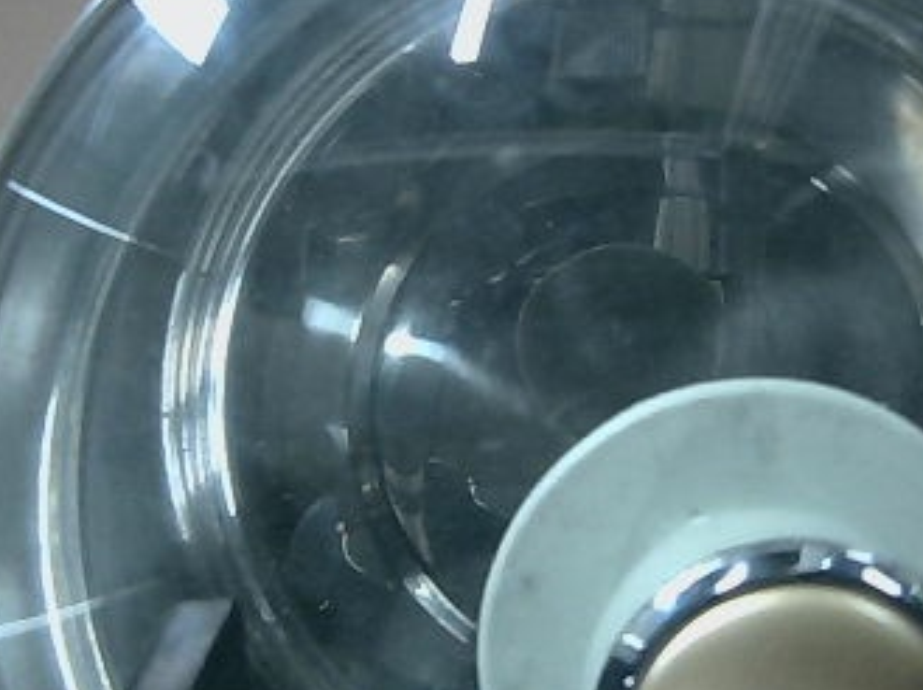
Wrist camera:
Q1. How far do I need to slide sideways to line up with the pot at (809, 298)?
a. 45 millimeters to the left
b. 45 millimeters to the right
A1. b

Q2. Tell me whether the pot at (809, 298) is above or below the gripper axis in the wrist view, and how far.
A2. 15 millimeters up

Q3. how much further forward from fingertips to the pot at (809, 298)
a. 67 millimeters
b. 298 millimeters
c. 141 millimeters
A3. c

